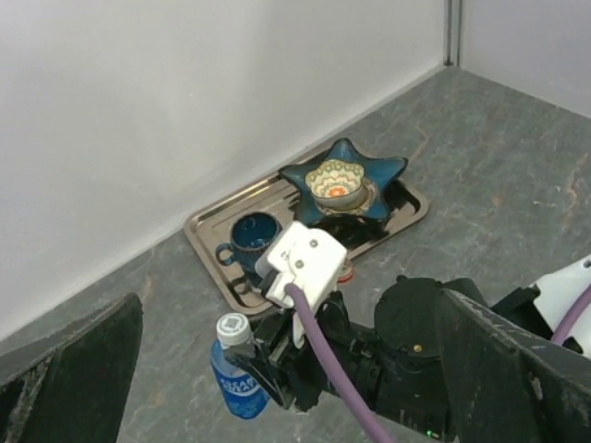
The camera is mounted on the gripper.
- Turn the image a quarter turn counterclockwise. Which of the bottle @ (247, 399) or the white cap @ (231, 328) would then be further right?
a. the white cap
b. the bottle
- b
- Treating the picture as a map oriented with south at the top, which is further south: the white cap @ (231, 328) or the bottle @ (247, 399)?
a. the bottle
b. the white cap
- b
